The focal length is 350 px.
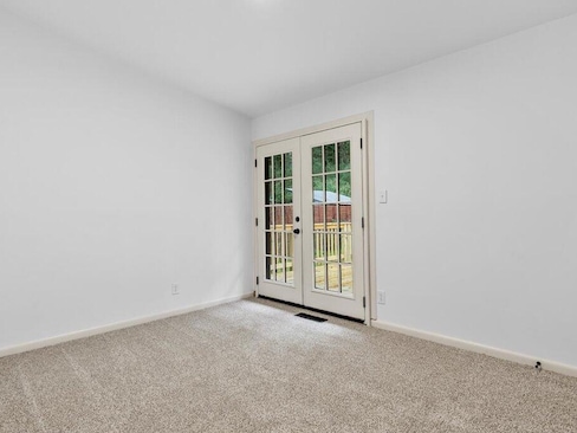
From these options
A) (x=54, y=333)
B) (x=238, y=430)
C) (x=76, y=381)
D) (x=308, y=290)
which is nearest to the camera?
(x=238, y=430)

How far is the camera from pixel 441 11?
2.33 meters

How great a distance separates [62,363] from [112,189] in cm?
153

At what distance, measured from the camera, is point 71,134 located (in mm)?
3109

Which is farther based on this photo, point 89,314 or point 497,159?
point 89,314

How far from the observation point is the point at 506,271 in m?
2.52

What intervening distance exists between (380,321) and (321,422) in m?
1.64

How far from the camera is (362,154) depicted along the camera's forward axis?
3.37 metres

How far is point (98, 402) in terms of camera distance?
2.02m

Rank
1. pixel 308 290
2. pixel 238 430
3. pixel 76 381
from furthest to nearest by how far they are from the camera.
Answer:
pixel 308 290, pixel 76 381, pixel 238 430

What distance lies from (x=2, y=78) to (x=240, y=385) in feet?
9.56

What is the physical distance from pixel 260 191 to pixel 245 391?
107 inches

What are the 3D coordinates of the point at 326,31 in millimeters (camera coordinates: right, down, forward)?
(295, -1416, 2680)

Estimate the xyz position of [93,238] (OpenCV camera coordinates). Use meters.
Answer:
(-1.76, 0.20, 3.24)

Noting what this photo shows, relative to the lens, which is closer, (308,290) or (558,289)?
(558,289)

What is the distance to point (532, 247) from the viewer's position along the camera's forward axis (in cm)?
240

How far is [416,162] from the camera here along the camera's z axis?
301 centimetres

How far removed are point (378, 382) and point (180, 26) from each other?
2988 millimetres

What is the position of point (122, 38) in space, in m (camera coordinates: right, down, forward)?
(-1.43, -1.54, 3.05)

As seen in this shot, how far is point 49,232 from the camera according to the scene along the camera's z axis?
2.98 m

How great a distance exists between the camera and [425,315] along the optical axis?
2.97 m

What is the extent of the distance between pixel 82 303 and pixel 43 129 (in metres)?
1.52

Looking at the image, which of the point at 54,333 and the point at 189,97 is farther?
the point at 189,97
